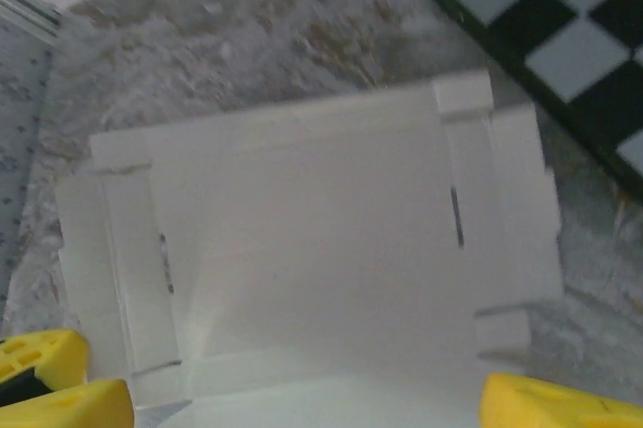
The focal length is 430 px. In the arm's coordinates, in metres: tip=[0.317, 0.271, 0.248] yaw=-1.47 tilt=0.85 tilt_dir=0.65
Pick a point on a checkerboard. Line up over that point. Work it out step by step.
Checkerboard: pixel (569, 35)
Going straight down, the gripper lands at: (479, 360)
Gap right in the image ~ 0.080 m
Gap up in the image ~ 0.194 m
Image right, in the arm's axes = (cos(yaw), sin(yaw)) = (cos(-1.47), sin(-1.47)) = (0.101, -0.995)
Image up, in the arm's axes = (-sin(yaw), cos(yaw)) = (0.995, 0.101)
Move = gap right * image right + gap up * image up = 0.080 * (0.101, -0.995) + 0.194 * (0.995, 0.101) = (0.201, -0.060) m
Goal = tip + move = (0.317, 0.271) + (0.201, -0.060) = (0.518, 0.211) m
Length of the move = sqrt(0.201**2 + (-0.060)**2) = 0.210 m
Lined up before the move (within 0.02 m)? 0.210 >= 0.02, so no
